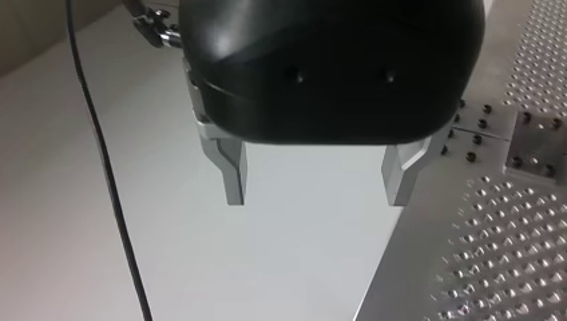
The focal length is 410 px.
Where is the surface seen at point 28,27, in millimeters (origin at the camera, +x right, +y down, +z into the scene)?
(-1257, -707, 1969)

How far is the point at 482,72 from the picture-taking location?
54.1cm

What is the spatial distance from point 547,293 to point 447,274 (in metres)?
0.08

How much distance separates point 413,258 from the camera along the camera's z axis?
35.6 cm

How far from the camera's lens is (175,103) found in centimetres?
170.5

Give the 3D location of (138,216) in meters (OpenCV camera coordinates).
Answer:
(-0.476, 0.136, 1.295)

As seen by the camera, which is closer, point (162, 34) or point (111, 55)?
point (162, 34)

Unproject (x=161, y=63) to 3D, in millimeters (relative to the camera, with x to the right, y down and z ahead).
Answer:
(-606, -524, 1947)

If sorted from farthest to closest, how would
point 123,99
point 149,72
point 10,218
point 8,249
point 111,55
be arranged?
1. point 111,55
2. point 149,72
3. point 123,99
4. point 10,218
5. point 8,249

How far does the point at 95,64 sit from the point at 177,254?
4.168 ft

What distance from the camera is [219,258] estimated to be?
1.16m

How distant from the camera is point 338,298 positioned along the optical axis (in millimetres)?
1030

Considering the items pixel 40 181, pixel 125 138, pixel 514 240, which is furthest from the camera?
pixel 125 138

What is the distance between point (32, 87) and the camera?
1.88m

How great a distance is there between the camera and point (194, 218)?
126.6 cm

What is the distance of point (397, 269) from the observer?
1.148 feet

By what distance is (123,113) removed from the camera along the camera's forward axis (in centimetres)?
168.8

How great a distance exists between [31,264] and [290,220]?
2.515 ft

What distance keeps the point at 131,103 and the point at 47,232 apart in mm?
671

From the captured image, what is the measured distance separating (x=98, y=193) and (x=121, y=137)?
0.957 ft

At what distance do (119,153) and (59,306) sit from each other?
0.61 m

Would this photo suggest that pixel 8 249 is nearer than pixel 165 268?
No

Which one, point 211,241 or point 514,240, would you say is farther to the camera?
point 211,241
